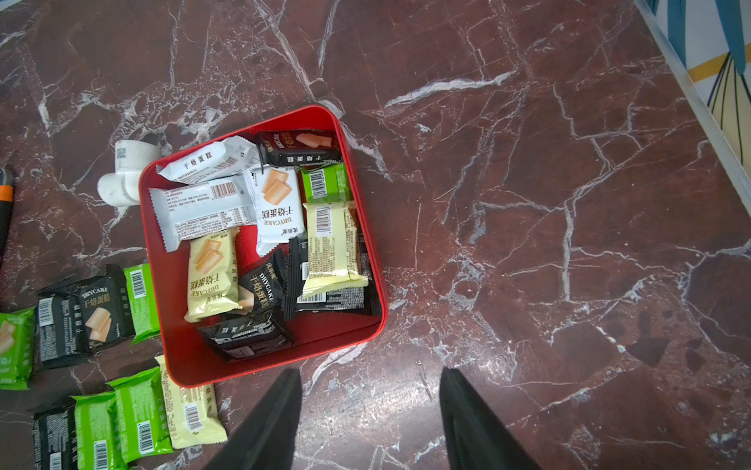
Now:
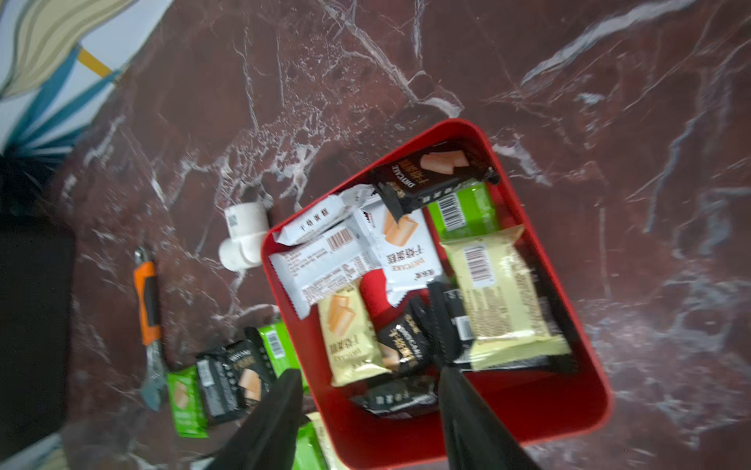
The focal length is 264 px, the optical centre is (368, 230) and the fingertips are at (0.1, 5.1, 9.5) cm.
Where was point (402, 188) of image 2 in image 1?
[273, 146]
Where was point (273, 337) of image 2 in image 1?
[137, 276]
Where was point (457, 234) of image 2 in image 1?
[318, 201]
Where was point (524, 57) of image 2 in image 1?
[389, 89]
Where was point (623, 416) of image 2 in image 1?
[414, 356]
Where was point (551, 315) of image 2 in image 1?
[367, 266]
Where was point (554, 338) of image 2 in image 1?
[361, 277]
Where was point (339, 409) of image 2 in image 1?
[185, 342]
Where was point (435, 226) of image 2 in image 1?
[305, 193]
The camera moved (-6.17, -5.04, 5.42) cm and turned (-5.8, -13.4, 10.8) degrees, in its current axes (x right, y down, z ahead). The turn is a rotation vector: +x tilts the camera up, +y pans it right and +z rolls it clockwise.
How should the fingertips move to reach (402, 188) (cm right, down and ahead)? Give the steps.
Match in image 1: (273, 146)
Lens distortion: small
Without the rotation = (273, 146) rotated by (5.8, 13.4, -10.8) degrees = (320, 135)
Parallax in x = 320 - 402 = -82 px
Pixels from centre = 320 - 368 = -48 px
Depth = (focal length * move right - pixels from centre * move ahead) / parallax = (264 * (-6.17) - (-48) * 5.42) / (-82) = (-1628.88 - (-260.16)) / (-82) = -1368.72 / (-82) = 16.7 cm
Right of the camera ~ 2.1 cm
Down from the camera ~ -2.5 cm
Offset = (right, down, depth) - fingertips = (2.1, -2.5, 16.7) - (0.1, 5.1, 9.5) = (2.0, -7.6, 7.2) cm
Between the fingers? no
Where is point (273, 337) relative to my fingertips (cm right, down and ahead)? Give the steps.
Match in image 1: (137, 276)
Lens distortion: small, but non-square pixels can throw off triangulation
Depth by eye ~ 27.1 cm
Right of the camera ~ -9.8 cm
Down from the camera ~ 10.2 cm
Offset = (right, down, depth) - fingertips = (-9.8, 10.2, 27.1) - (0.1, 5.1, 9.5) = (-9.9, 5.1, 17.6) cm
Between the fingers? no
